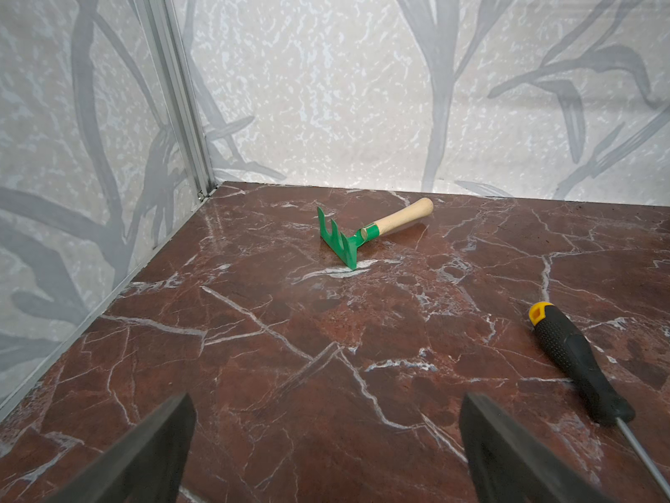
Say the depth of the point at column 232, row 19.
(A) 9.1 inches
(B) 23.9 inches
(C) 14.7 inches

(C) 14.7 inches

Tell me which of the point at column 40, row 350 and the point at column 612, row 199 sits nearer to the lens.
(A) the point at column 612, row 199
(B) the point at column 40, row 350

(B) the point at column 40, row 350

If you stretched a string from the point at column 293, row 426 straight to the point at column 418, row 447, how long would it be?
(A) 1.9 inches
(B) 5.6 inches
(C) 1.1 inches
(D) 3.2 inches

(D) 3.2 inches

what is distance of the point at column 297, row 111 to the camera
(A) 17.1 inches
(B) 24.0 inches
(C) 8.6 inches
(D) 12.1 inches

(A) 17.1 inches

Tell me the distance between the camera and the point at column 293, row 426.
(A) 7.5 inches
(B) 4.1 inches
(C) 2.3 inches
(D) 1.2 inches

(A) 7.5 inches

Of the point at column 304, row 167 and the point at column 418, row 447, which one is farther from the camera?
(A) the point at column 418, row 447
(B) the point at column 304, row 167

(B) the point at column 304, row 167

